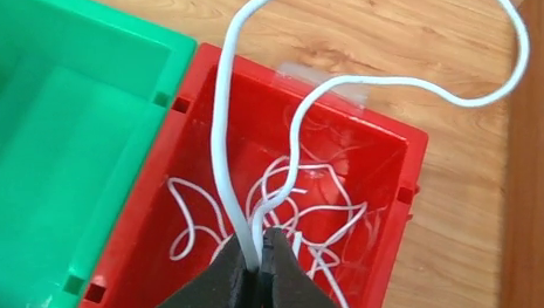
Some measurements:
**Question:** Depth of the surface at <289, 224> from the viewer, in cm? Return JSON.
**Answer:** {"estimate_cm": 29.0}

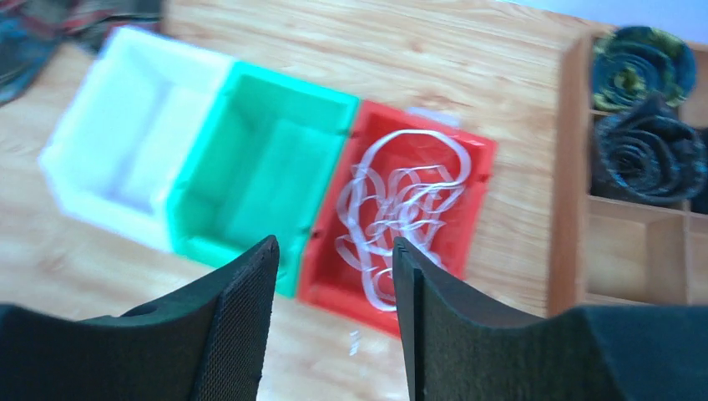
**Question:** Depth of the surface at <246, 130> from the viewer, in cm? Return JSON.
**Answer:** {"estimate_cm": 36.5}

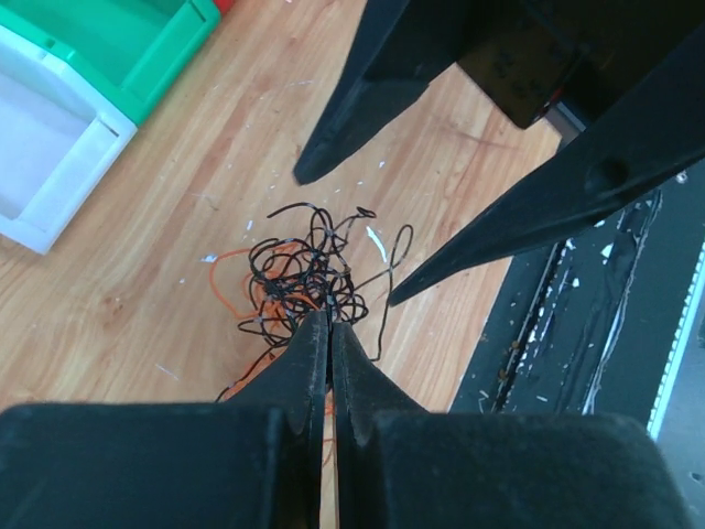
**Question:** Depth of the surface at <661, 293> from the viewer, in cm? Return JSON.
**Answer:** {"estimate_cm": 42.4}

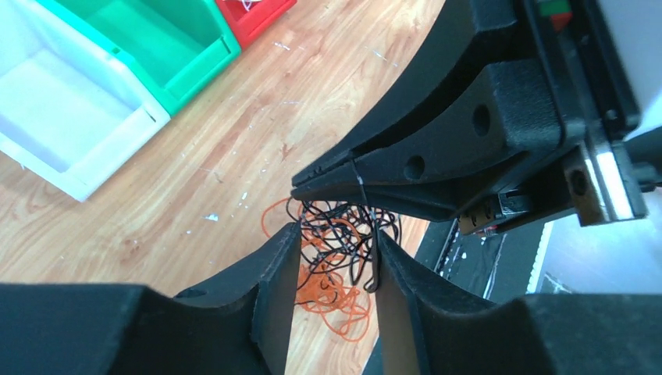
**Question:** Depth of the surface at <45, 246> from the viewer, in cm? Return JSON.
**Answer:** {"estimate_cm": 32.0}

